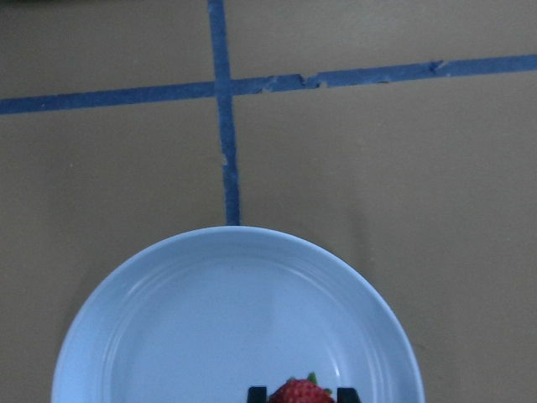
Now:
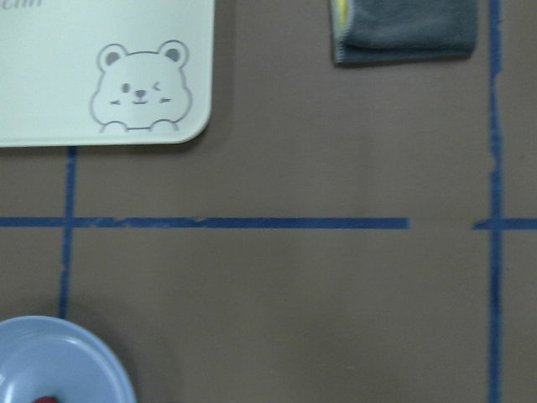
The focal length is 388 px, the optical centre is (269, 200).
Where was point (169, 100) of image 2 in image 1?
out of view
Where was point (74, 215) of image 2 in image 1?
[231, 76]
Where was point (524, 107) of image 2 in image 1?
out of view
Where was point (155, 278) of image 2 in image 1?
[378, 159]
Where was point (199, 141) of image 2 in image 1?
out of view
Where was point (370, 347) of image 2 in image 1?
out of view
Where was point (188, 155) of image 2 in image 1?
out of view
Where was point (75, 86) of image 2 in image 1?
out of view
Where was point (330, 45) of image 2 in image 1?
out of view
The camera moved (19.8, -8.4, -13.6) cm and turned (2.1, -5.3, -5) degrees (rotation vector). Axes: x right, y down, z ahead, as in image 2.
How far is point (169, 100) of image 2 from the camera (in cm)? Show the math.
Same point in image 1: out of view, so can't triangulate
Depth ≈ 37.5 cm
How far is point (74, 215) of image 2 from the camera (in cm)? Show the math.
Same point in image 1: (231, 76)
Lens distortion: small
Without the rotation = (231, 76) rotated by (-2.1, 5.3, 5) degrees = (277, 91)
Disparity in x = 277 - 74 = 203 px
Pixels from centre = 277 - 269 = 8 px
Depth = (focal length * move right - pixels from centre * move ahead) / disparity = (388 * 19.8 - 8 * (-13.6)) / 203 = (7682.4 - (-108.8)) / 203 = 7791.2 / 203 = 38.4 cm
